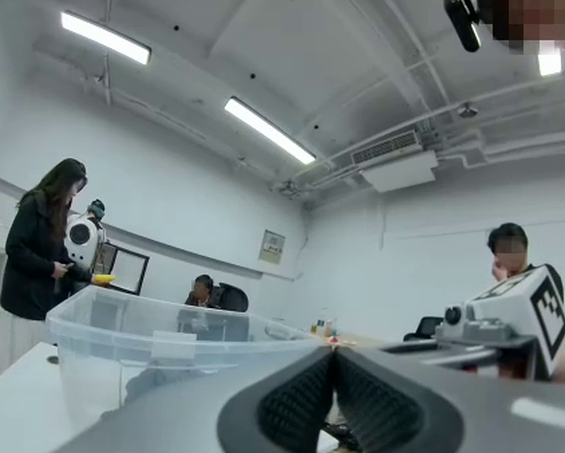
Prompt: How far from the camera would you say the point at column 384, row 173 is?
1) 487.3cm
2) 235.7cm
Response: 2

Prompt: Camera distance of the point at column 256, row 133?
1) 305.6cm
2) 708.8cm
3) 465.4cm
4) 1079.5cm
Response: 1

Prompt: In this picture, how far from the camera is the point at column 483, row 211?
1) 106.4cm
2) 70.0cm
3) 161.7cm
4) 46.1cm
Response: 3

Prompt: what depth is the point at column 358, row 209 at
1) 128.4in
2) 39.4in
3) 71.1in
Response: 1

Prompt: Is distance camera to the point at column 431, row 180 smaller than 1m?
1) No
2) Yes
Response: 1

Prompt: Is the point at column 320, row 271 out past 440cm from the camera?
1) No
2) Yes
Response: 1

